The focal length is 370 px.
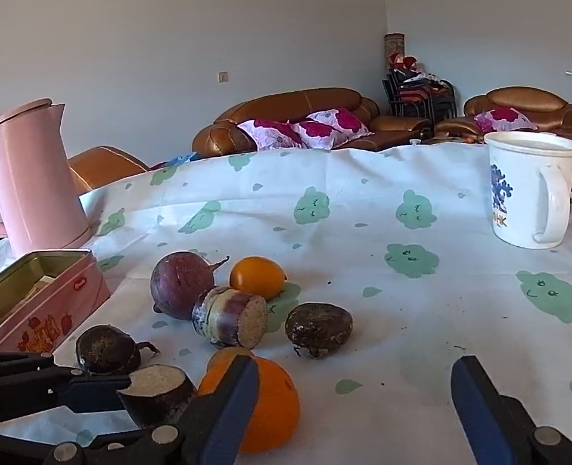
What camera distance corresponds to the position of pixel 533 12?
2776 mm

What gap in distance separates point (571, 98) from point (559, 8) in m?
1.049

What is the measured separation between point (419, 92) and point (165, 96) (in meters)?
2.618

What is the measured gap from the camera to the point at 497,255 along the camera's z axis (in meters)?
0.275

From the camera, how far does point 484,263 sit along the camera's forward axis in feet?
0.876

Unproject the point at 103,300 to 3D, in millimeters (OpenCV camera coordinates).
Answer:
(-179, 60, 319)

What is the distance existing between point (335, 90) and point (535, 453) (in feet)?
12.312

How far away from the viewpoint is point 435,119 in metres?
3.628

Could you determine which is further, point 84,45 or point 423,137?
point 423,137

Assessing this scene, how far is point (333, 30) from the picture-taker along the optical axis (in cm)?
357.9

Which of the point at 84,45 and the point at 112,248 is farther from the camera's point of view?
the point at 84,45

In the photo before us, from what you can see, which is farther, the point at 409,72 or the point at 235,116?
the point at 409,72

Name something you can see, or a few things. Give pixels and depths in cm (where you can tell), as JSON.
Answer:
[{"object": "open pink tin", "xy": [70, 294], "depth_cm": 28.3}, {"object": "white mug", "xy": [531, 190], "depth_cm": 25.3}, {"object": "pink kettle", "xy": [31, 178]}, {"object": "orange", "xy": [266, 411]}]

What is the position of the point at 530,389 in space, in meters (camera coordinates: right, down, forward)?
(0.124, 0.080, 0.145)

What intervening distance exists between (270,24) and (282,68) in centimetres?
47.2

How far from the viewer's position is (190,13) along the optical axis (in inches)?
100.99

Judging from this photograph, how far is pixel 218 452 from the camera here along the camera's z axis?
0.246 feet

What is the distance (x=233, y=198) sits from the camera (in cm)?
48.2
